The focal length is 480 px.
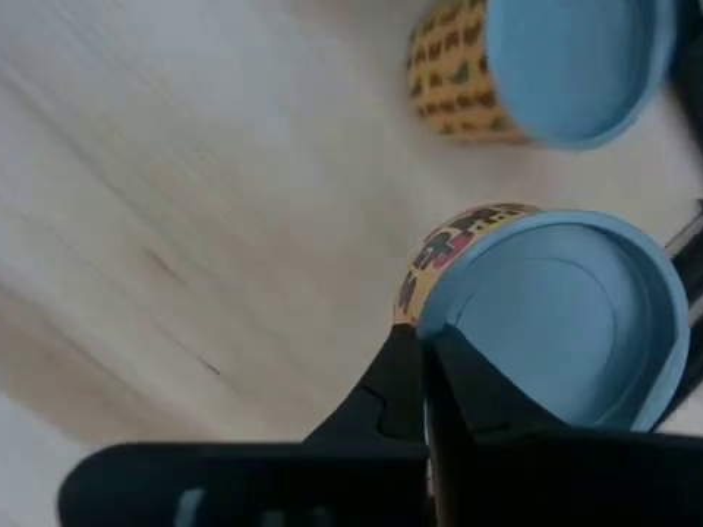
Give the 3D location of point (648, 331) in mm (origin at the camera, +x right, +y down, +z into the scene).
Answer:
(78, 18, 122)

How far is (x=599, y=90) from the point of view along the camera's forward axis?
5.96 inches

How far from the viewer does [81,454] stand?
22.9 cm

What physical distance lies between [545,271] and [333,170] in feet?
0.461

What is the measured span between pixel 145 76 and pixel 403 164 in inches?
4.85

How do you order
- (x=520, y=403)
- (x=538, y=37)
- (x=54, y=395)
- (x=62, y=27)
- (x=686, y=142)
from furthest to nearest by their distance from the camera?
(x=686, y=142) → (x=54, y=395) → (x=62, y=27) → (x=538, y=37) → (x=520, y=403)

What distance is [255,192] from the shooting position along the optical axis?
0.736ft

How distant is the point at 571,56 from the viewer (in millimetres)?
147

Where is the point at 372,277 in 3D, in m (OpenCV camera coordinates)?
(0.011, 0.007, 0.250)

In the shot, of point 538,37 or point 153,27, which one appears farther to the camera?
point 153,27

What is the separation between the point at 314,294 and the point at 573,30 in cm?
15.9

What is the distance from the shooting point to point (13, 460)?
221mm

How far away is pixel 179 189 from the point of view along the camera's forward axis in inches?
8.53

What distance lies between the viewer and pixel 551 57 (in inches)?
5.73

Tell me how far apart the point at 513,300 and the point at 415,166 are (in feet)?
0.468

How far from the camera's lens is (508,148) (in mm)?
255

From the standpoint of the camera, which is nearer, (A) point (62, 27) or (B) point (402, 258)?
(A) point (62, 27)
